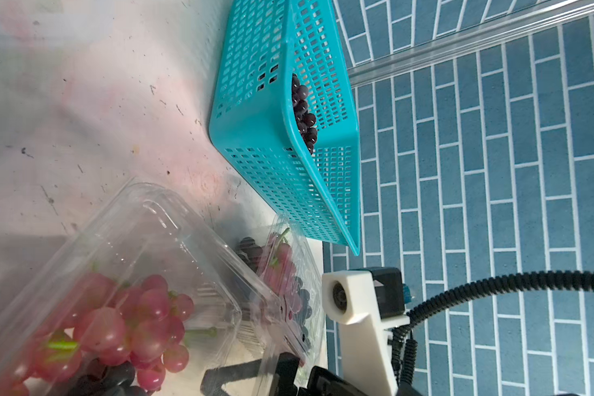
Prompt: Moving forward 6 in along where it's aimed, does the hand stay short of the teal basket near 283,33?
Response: Yes

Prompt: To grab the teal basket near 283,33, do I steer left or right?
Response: Right

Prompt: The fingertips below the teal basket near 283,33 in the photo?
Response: Yes

